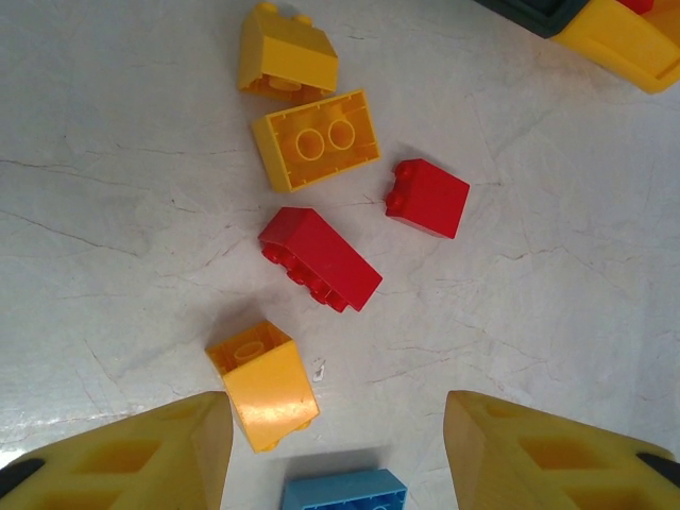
<question>Plotting raw top-origin pixel (x, y) centers on a standard y-up chart, which point sits nearer the chart's top, the yellow brick near (312, 142) or the yellow lego near (258, 363)?</question>
<answer>the yellow lego</answer>
<question>Which side of the blue lego near (364, 489) would I tap, right or left as seen in the image, to move it farther from the yellow lego near (258, 363)?</question>
<answer>left</answer>
<question>With y measured downward from the top of the image, whose center has the higher y number, the yellow brick near (312, 142) or the yellow lego near (258, 363)?</question>
<answer>the yellow lego</answer>
<question>If a divider is placed between the blue lego near (364, 489) and the yellow lego near (258, 363), on which side of it in the image does the blue lego near (364, 489) end up, right or left?</question>
<answer>right</answer>
